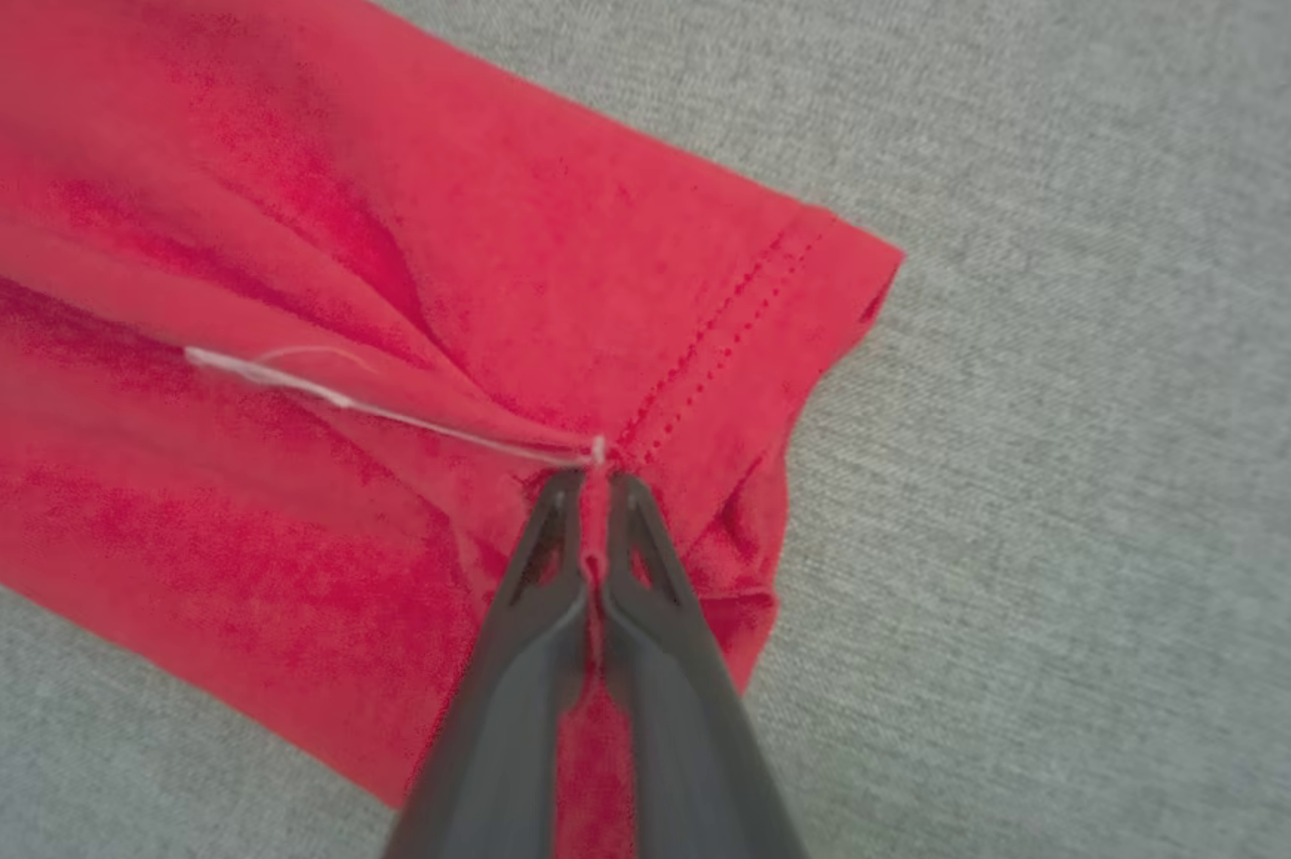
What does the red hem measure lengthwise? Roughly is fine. My estimate is 5 centimetres.
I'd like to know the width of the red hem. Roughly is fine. 2 centimetres wide.
